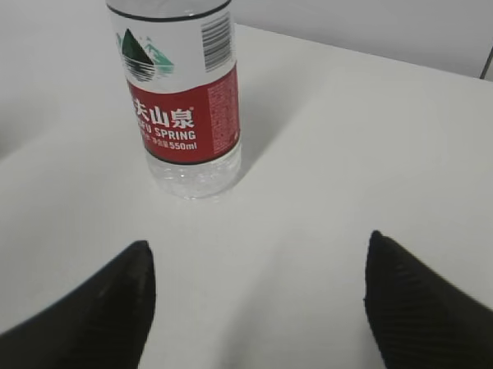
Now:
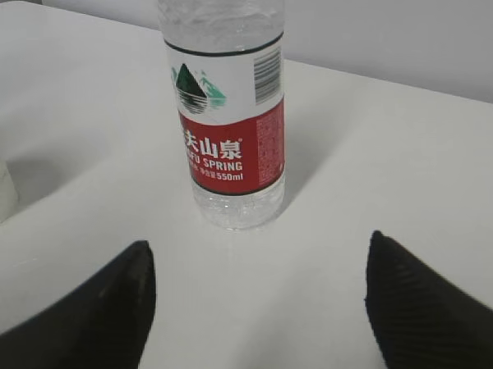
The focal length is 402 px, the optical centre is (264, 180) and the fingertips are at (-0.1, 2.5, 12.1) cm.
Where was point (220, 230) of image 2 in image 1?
[177, 200]
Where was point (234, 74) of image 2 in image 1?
[181, 40]
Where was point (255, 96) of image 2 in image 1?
[205, 63]
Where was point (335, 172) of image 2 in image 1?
[292, 139]
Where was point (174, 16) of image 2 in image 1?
out of view
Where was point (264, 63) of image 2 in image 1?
[212, 29]
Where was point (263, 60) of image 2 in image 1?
[211, 26]
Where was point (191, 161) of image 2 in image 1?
[142, 130]
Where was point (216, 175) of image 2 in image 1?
[169, 145]
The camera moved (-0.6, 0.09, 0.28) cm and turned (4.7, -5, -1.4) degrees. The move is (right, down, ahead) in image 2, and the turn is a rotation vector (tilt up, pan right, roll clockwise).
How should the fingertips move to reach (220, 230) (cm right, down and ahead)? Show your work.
In image 1: (177, 200)
Lens distortion: small
Without the rotation = (177, 200) rotated by (-4.7, 5, 1.4) degrees = (212, 231)
Parallax in x = 212 − 220 = -8 px, too small to triangulate
Depth by eye ≈ 27.9 cm
Right of the camera = (x − centre x) × depth / focal length = (220 − 264) × 27.9 / 402 = -3.1 cm
Down from the camera = (y − centre y) × depth / focal length = (230 − 180) × 27.9 / 402 = 3.5 cm
Offset = (right, down, depth) − fingertips = (-3.1, 3.5, 27.9) − (-0.1, 2.5, 12.1) = (-3.0, 1.0, 15.8) cm
Between the fingers? no
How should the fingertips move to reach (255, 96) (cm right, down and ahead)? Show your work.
In image 1: (205, 63)
Lens distortion: small
Without the rotation = (205, 63) rotated by (-4.7, 5, 1.4) degrees = (244, 98)
Parallax in x = 244 − 255 = -11 px
Pixels from centre = 244 − 264 = -20 px
Depth = (focal length × move right − pixels from centre × move ahead) / parallax = (402 × (-0.6) − (-20) × 0.28) / (-11) = (-241.2 − (-5.6)) / (-11) = -235.6 / (-11) = 21.4 cm
Right of the camera = (x − centre x) × depth / focal length = (255 − 264) × 21.4 / 402 = -0.5 cm
Down from the camera = (y − centre y) × depth / focal length = (96 − 180) × 21.4 / 402 = -4.5 cm
Offset = (right, down, depth) − fingertips = (-0.5, -4.5, 21.4) − (-0.1, 2.5, 12.1) = (-0.4, -7.0, 9.3) cm
Between the fingers? no
